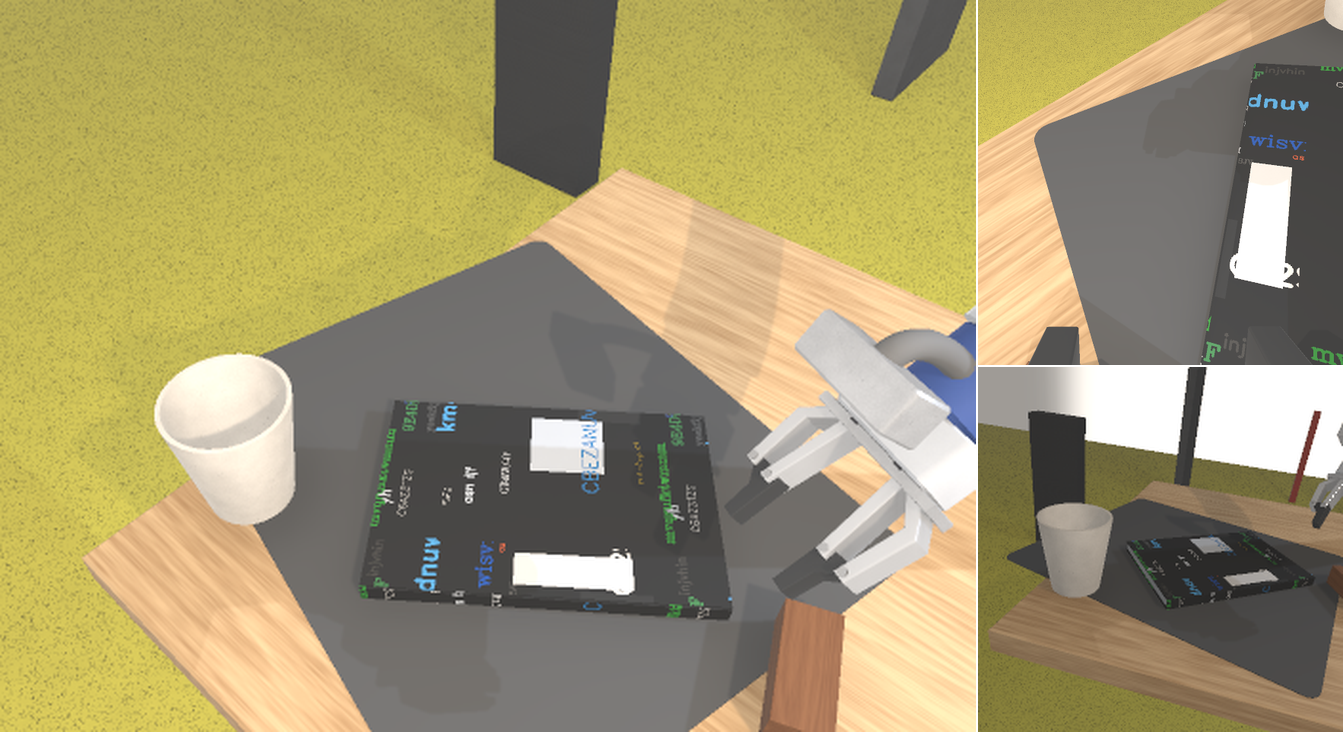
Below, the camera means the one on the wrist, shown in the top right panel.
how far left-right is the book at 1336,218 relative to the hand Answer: right by 9.6 cm
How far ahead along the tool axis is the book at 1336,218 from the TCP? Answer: 9.2 cm
